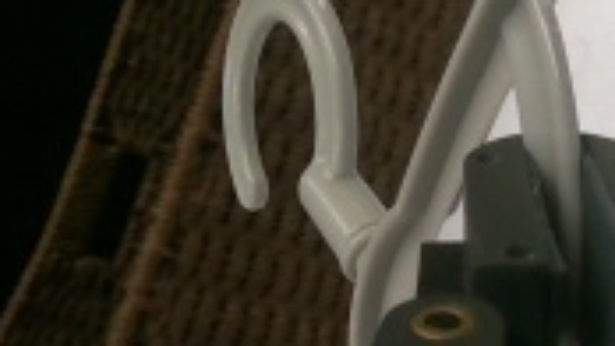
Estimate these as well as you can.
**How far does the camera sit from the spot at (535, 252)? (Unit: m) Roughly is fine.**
0.08

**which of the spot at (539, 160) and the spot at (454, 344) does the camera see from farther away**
spot at (539, 160)

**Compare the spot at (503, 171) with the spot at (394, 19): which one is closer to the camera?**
spot at (503, 171)

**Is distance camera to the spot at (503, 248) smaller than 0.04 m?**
no

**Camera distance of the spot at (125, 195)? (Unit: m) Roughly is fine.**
0.60

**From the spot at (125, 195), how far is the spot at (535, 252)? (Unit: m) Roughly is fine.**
0.54

